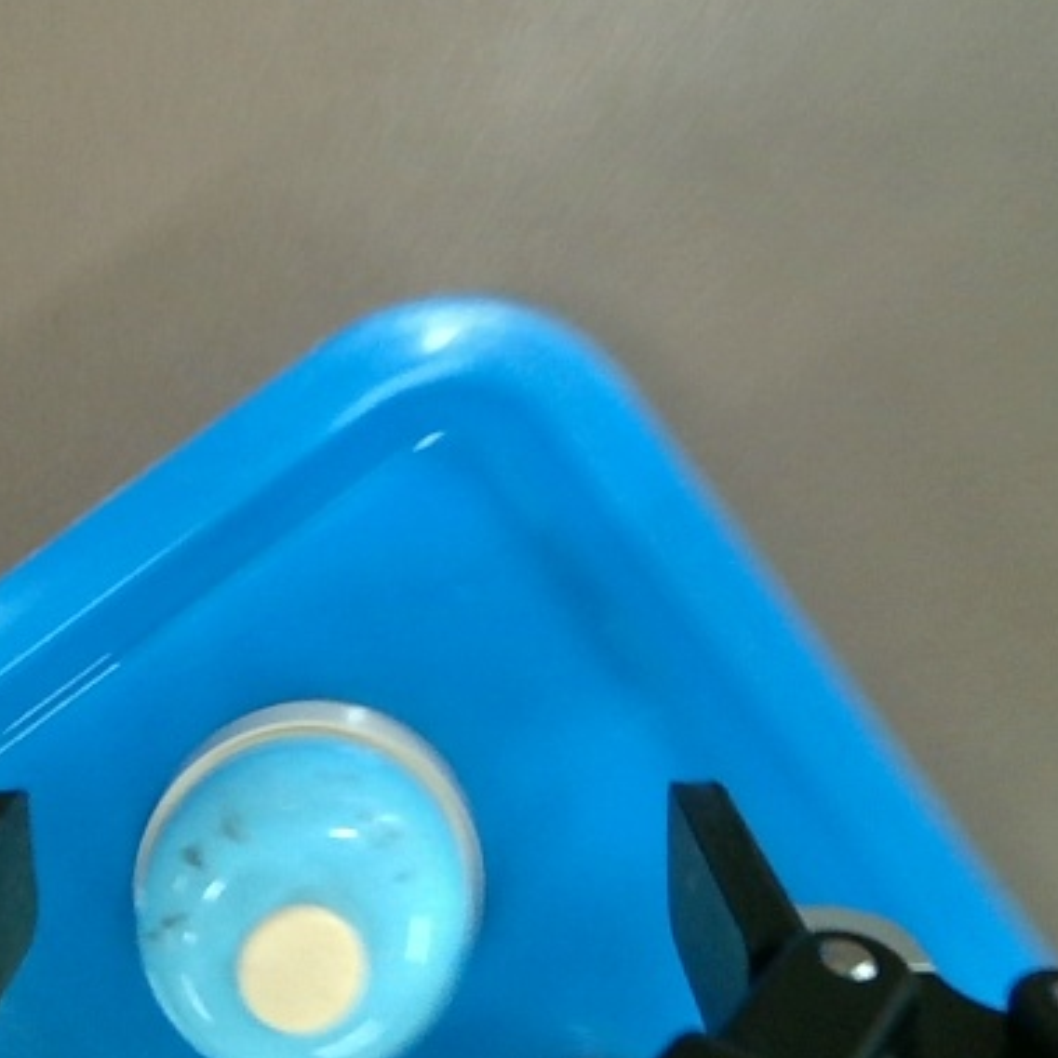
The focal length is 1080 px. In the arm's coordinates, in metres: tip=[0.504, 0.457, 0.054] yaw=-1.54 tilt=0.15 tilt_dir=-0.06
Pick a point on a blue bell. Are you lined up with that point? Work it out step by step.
Blue bell: at (311, 883)
Going straight down, the gripper lands at: (358, 750)
Gap right in the picture: about -0.008 m
Gap up in the picture: about -0.019 m
Picture right, in the arm's axes = (cos(yaw), sin(yaw)) = (cos(-1.54), sin(-1.54)) = (0.031, -1.000)
Picture up, in the arm's axes = (-sin(yaw), cos(yaw)) = (1.000, 0.031)
Move = gap right * picture right + gap up * picture up = -0.008 * (0.031, -1.000) + (-0.019) * (1.000, 0.031) = (-0.019, 0.007) m
Target = tip + move = (0.504, 0.457) + (-0.019, 0.007) = (0.485, 0.464) m
Length of the move = sqrt((-0.019)^2 + 0.007^2) = 0.02025 m
Lined up (within 0.02 m)? 0.02025 >= 0.02, so no
